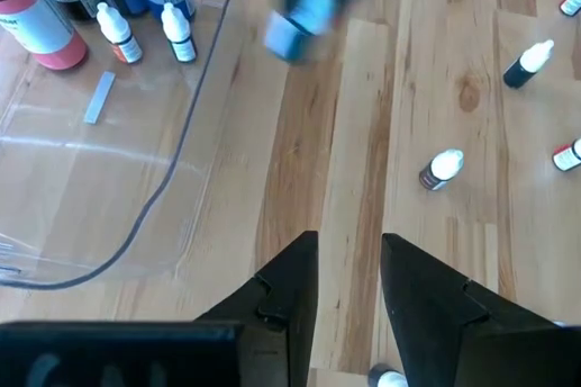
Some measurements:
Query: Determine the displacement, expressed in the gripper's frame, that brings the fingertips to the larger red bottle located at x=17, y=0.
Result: left: 194 millimeters, up: 87 millimeters, forward: 144 millimeters
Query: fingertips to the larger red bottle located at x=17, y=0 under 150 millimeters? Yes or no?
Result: no
